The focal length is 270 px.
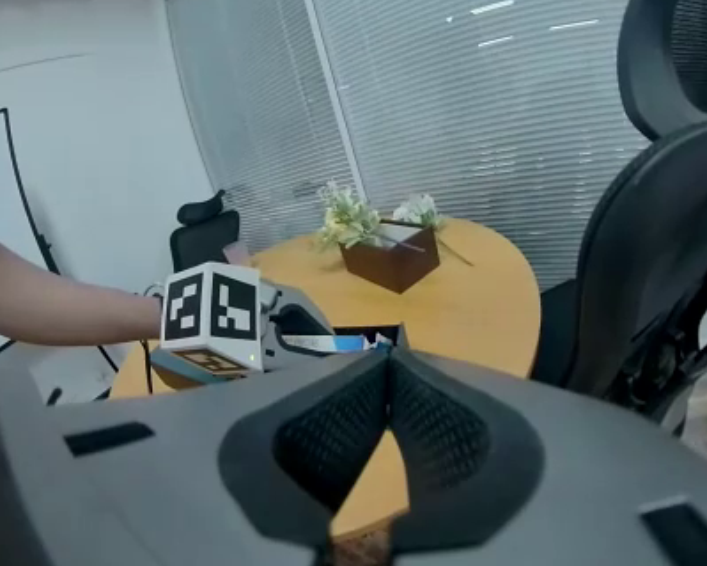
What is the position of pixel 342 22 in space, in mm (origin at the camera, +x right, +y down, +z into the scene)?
(-66, -873, 648)

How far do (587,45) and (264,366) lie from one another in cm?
96.6

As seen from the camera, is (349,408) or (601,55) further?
(601,55)

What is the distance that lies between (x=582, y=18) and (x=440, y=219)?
701 millimetres

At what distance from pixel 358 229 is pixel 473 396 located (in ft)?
1.64

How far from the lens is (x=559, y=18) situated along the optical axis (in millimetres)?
351

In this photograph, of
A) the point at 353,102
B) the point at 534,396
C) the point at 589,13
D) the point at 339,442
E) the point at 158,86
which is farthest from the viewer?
the point at 158,86

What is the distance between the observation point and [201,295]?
20.0 cm

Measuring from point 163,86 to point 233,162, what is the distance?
73.5 cm

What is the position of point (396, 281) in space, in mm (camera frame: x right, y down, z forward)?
(80, -2, 508)

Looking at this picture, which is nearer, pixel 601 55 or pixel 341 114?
pixel 601 55

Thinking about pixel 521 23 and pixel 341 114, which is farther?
pixel 341 114

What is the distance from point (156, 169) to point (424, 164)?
1.53 meters

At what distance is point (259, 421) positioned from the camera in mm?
66

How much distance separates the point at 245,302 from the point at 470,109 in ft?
2.59

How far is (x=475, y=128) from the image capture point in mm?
658

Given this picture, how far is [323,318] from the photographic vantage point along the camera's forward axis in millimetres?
353

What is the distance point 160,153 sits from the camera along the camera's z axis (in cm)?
132.1

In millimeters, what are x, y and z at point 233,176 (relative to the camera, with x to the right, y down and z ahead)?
(-695, -568, 1384)

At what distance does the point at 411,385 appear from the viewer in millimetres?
96

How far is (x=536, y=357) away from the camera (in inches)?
11.99

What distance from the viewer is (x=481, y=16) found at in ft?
1.49

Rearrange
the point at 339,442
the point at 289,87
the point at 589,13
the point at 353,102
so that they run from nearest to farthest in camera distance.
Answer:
1. the point at 339,442
2. the point at 589,13
3. the point at 353,102
4. the point at 289,87
